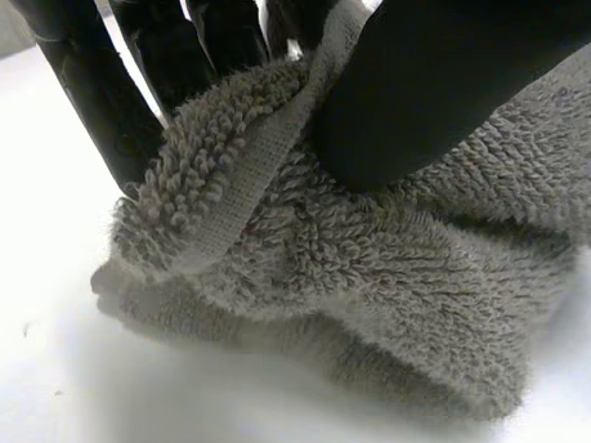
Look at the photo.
distance from camera to the point at <32, 370>:
226 mm
foreground pick, the point at <107, 336> vs the point at <514, 259>:
the point at <514, 259>
depth reading for the point at <97, 311>:
246 mm
distance camera to the point at <4, 406>:
213 mm
range to the point at <37, 128>:
439 mm
point-to-point distance the point at <97, 311>–the point at <32, 370>:
37 mm
the point at <77, 289> z distance from camera:
260 mm
